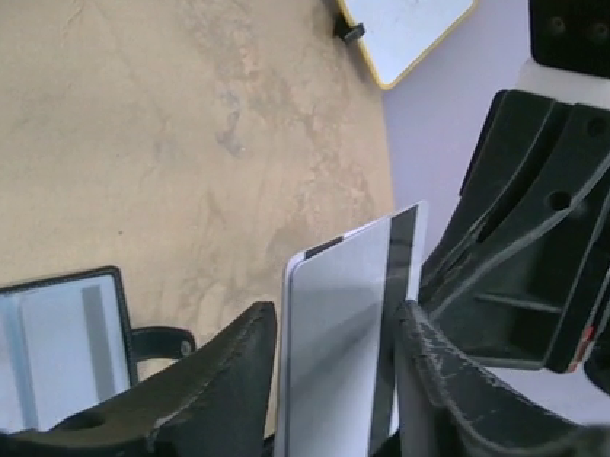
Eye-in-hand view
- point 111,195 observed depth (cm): 36.9
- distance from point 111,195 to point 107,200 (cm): 0.5
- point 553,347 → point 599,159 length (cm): 7.3
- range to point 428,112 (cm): 78.7
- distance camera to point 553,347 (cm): 20.8
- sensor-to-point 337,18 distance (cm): 67.9
